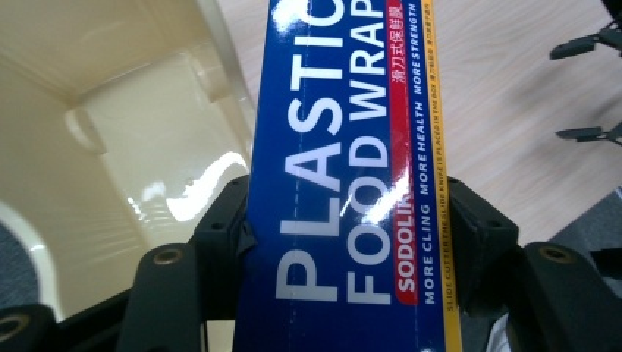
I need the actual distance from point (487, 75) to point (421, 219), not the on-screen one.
About 42.8 cm.
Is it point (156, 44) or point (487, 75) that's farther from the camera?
Point (487, 75) sits farther back.
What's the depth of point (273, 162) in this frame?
The camera is 8.8 cm from point (273, 162).
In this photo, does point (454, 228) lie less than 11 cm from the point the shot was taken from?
yep
